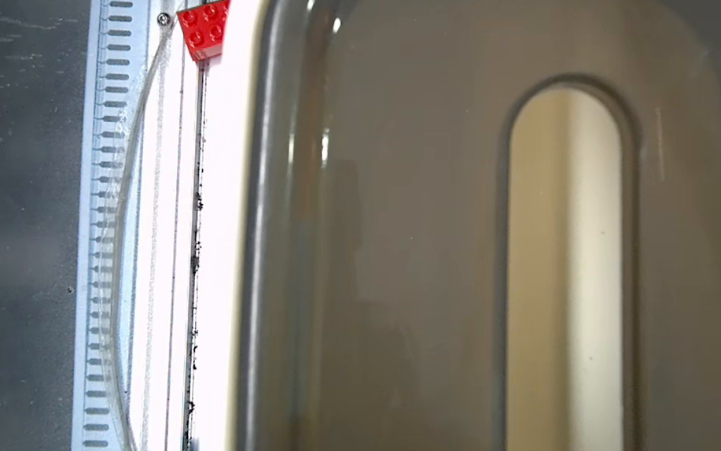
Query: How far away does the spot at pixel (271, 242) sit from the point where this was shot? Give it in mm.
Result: Roughly 89 mm.
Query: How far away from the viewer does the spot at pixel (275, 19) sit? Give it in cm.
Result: 8.7 cm from the camera.
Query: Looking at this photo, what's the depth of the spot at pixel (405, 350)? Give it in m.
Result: Maybe 0.095 m.
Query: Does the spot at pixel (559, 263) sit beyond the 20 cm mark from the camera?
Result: no
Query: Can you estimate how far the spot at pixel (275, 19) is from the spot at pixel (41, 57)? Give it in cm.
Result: Around 40.7 cm, point to point.
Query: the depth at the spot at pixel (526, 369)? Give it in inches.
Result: It's 3.8 in away.
